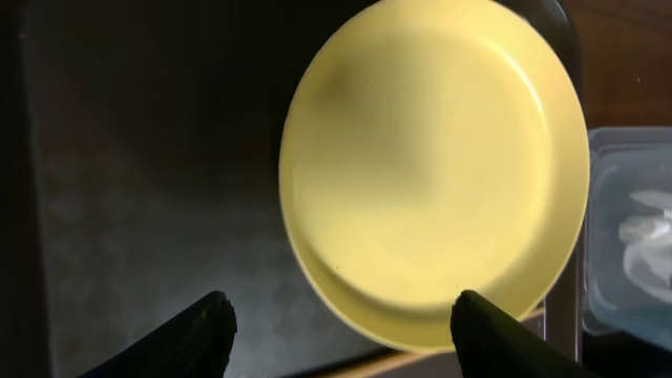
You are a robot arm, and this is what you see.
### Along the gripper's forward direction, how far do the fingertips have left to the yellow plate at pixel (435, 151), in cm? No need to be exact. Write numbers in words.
eleven centimetres

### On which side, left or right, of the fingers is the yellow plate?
right

